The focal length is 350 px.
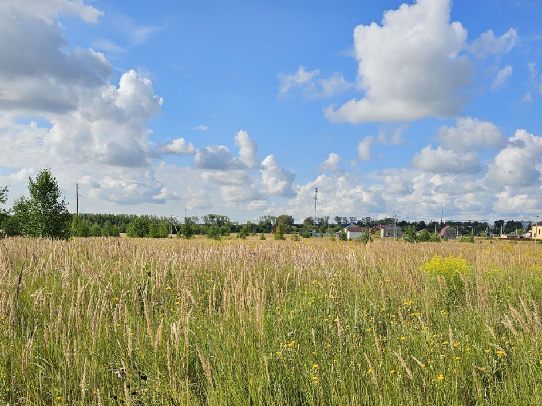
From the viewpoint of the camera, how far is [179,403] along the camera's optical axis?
2.17m

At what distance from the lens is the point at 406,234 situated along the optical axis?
2619 centimetres

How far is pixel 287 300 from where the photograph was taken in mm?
4280

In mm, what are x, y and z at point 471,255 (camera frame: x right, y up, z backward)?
(5865, -1555, -10077)

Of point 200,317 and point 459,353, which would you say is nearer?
point 459,353

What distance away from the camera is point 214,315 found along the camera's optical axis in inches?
141

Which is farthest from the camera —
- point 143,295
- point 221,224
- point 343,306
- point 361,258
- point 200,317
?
point 221,224

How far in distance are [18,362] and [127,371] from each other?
101 cm

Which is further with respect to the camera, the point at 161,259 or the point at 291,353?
the point at 161,259

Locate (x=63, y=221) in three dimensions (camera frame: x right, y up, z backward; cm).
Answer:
(-1550, -137, -2591)

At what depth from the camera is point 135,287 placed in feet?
10.8

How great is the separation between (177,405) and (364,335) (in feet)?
6.79

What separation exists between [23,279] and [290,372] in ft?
14.6

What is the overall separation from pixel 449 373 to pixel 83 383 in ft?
7.81

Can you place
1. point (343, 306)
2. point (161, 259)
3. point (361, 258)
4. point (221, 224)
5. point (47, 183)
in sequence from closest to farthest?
point (343, 306) < point (161, 259) < point (361, 258) < point (47, 183) < point (221, 224)

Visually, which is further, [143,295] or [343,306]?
[343,306]

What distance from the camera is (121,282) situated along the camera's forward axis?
17.0ft

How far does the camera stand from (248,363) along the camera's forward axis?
2.56 metres

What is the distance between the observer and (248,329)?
2.89 m

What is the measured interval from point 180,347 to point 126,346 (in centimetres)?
53

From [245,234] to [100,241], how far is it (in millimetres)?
35675

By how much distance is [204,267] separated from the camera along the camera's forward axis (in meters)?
6.37

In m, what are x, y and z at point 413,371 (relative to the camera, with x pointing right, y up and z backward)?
(1.10, -1.30, -2.67)
